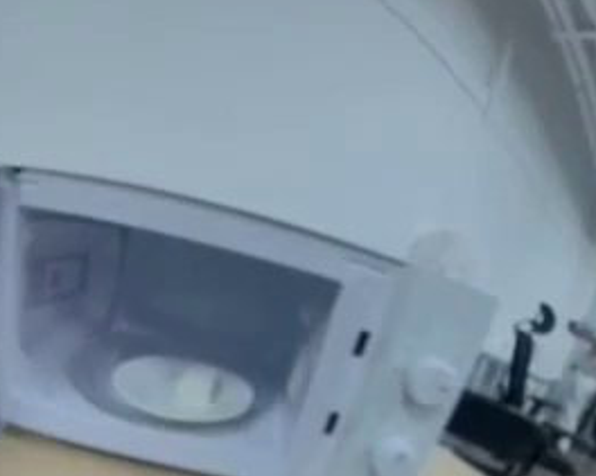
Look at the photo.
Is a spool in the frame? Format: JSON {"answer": false}
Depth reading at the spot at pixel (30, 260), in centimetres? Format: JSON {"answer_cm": 27.8}
